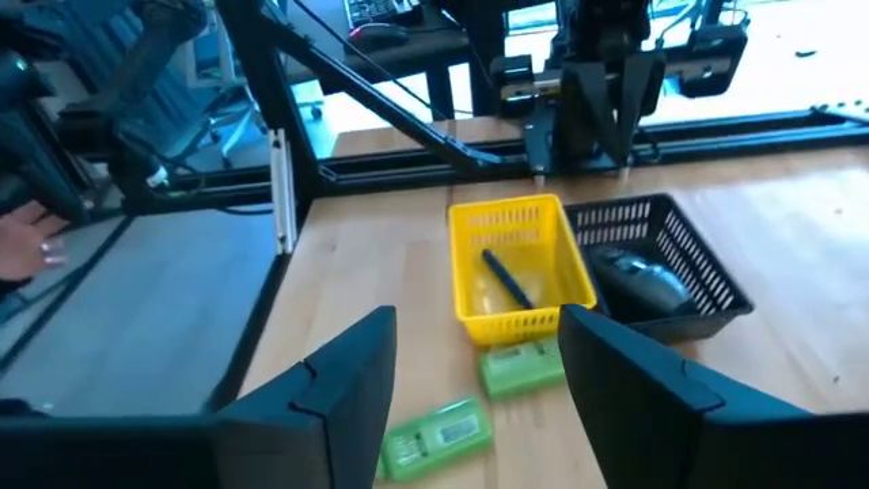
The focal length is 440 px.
### my fingertips and the yellow tray @ 513,226, less than 30 centimeters apart?
(1) No (2) Yes
1

### Is the separation between the black basket @ 641,223 and the tool tip below 18 centimeters?
(1) Yes (2) No
2

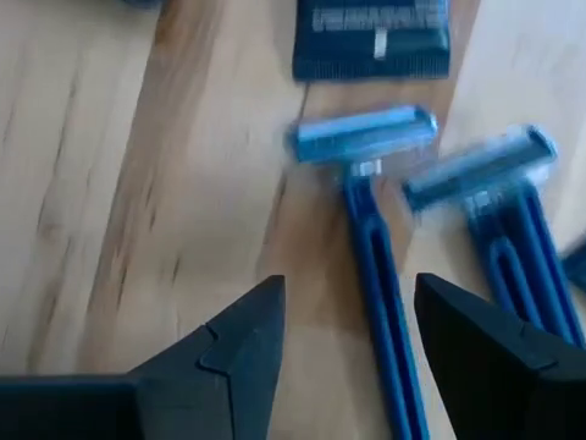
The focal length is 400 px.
### my fingertips and the blue-handled razor @ 348,142, less than 6 centimeters apart?
(1) Yes (2) No
1

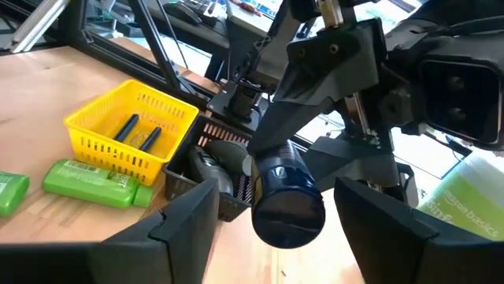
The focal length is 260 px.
### my fingertips and the yellow tray @ 95,122, less than 17 centimeters apart?
(1) No (2) Yes
1

